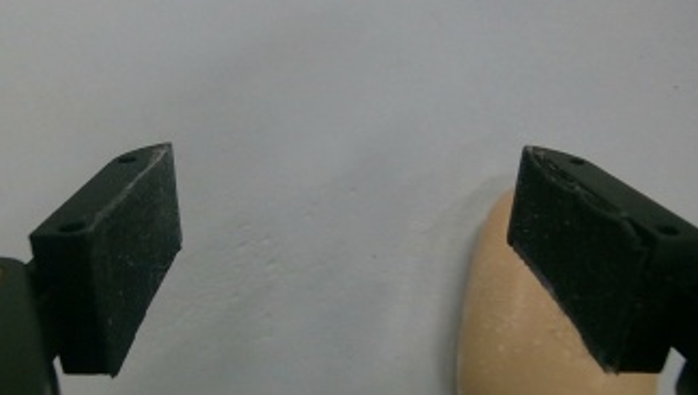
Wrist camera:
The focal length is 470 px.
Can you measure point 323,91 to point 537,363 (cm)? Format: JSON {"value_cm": 12.6}
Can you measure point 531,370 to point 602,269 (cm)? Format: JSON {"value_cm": 6.6}
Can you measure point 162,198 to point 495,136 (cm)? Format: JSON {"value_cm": 14.2}
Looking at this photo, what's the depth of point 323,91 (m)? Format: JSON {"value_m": 0.194}
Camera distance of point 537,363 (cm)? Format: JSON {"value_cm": 13.7}
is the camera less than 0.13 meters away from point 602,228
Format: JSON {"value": true}
